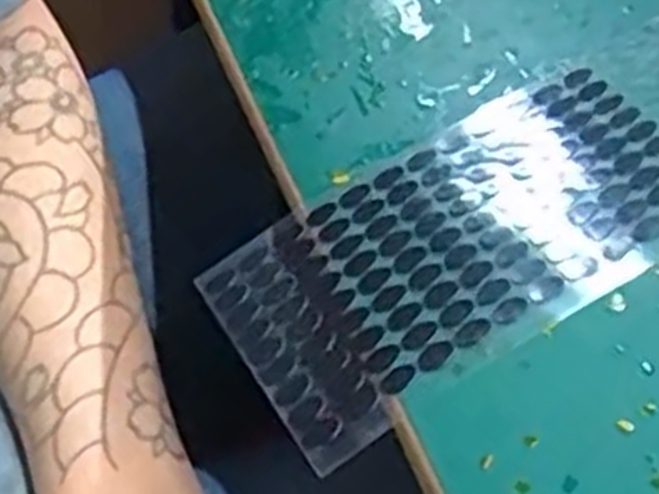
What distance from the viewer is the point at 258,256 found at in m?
0.313

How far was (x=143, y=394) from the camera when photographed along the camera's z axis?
14.39 inches

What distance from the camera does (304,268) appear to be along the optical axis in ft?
1.001

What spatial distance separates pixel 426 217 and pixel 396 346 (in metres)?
0.047

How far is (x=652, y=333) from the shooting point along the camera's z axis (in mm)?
271

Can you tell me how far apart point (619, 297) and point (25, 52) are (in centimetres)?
24.5

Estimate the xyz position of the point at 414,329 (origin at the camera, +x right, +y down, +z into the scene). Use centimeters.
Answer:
(2.4, 2.3, 28.3)

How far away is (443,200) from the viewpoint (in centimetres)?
30.9

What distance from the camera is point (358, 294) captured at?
11.54 inches

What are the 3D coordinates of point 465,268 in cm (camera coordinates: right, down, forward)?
(4.0, 0.6, 29.3)

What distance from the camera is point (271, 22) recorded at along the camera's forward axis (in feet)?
1.246

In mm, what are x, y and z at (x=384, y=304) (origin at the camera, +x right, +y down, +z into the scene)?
(16, 16, 289)

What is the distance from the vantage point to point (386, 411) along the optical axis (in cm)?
27.0

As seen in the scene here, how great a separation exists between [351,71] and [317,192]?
0.204 ft

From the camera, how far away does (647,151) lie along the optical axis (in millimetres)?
307

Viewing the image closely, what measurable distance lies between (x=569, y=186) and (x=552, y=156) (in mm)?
13

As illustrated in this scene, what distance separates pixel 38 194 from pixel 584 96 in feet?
0.654

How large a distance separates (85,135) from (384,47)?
0.121 meters
